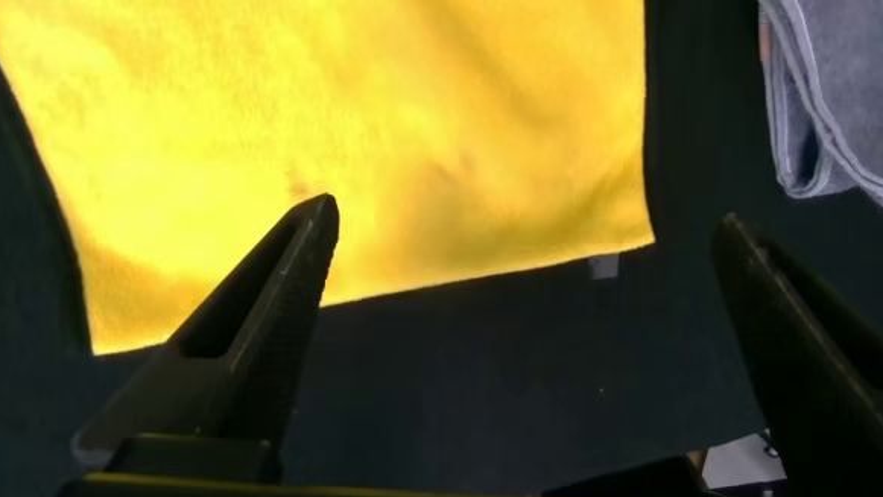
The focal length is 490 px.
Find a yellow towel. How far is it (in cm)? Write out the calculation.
Position in the image: (365, 123)
Endpoints: (48, 177), (642, 154)
Apparent span = sqrt((642 - 48)^2 + (177 - 154)^2) = 594 px
Physical span: about 27.8 cm
Depth = focal length * physical span / apparent span = 490 * 27.8 / 594 = 22.9 cm
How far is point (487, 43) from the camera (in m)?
0.221
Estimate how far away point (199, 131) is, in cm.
21.0
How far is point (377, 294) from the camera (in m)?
0.259
